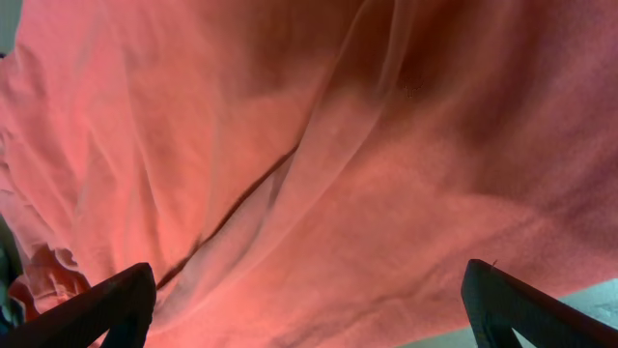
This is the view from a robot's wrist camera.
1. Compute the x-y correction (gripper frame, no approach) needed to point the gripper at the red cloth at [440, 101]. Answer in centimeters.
It's 5.0 cm right and 4.7 cm up.
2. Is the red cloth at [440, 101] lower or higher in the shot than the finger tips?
In the shot, the red cloth at [440, 101] appears higher than the finger tips.
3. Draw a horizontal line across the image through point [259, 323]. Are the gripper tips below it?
No.
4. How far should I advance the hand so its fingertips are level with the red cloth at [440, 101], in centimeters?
The red cloth at [440, 101]: 4.5 cm.
